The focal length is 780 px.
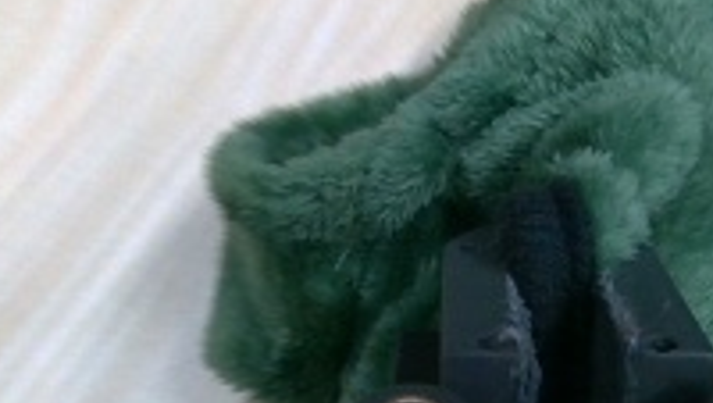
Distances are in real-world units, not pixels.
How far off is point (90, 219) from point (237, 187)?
91mm

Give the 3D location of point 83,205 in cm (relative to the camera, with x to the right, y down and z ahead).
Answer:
(-6.6, 0.1, 20.2)

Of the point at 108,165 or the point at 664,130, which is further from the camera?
the point at 108,165

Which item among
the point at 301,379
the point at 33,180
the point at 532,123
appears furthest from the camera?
the point at 33,180

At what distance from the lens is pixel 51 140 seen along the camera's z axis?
0.693 ft

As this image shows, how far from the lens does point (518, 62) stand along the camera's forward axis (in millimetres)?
106

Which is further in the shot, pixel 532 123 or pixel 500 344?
pixel 532 123

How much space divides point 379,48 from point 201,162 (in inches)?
2.39

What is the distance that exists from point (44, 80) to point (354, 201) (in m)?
0.143

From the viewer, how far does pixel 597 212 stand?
91 mm

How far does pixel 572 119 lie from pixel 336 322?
4.8cm

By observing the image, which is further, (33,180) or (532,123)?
(33,180)

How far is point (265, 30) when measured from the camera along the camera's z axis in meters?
0.230

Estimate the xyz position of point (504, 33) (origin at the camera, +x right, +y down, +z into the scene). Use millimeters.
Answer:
(21, -24, 110)

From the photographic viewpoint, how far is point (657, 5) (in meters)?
0.103

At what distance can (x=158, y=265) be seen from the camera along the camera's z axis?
0.193m

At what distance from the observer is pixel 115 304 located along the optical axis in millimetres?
188

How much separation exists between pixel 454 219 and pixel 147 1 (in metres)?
0.157

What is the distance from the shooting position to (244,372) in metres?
0.138

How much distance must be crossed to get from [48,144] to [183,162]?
0.034 metres

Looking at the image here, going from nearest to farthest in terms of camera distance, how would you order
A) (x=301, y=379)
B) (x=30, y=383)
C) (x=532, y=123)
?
(x=532, y=123)
(x=301, y=379)
(x=30, y=383)

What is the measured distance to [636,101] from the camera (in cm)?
9.4

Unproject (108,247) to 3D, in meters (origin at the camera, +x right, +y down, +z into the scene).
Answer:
(-0.058, 0.011, 0.196)
